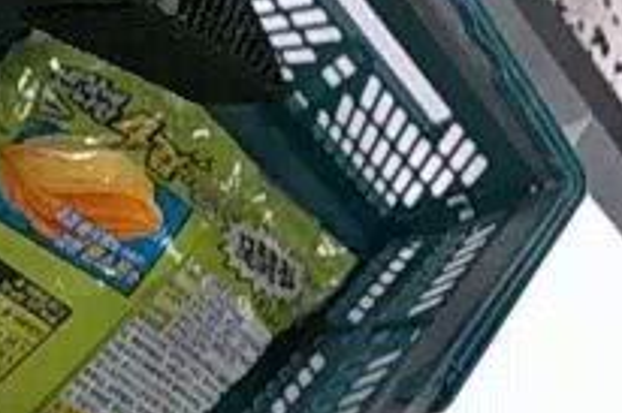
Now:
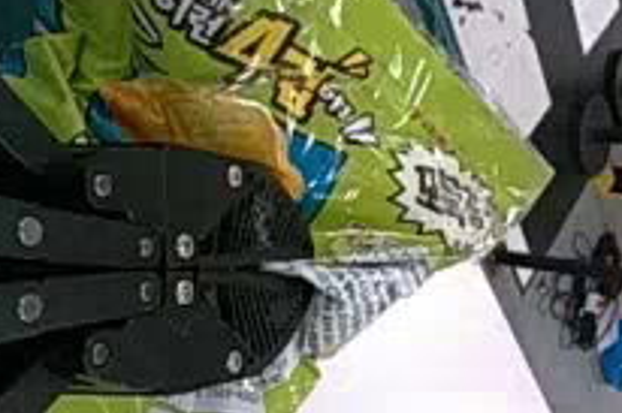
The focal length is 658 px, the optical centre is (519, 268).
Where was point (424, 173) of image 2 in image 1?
moved
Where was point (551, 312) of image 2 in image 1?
out of view
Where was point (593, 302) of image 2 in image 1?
out of view
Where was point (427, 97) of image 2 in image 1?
moved
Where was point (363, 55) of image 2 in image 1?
moved
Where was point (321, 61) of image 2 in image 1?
moved
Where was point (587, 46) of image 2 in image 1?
out of view
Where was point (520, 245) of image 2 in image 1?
out of view
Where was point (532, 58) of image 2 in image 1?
out of view
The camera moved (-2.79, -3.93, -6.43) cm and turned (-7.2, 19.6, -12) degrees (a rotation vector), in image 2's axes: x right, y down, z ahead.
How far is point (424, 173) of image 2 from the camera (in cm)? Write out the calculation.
Match in image 1: it moved, so can't triangulate
Estimated depth ~ 31.2 cm
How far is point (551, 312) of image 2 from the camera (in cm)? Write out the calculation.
Match in image 1: out of view, so can't triangulate
Estimated depth ~ 264.3 cm
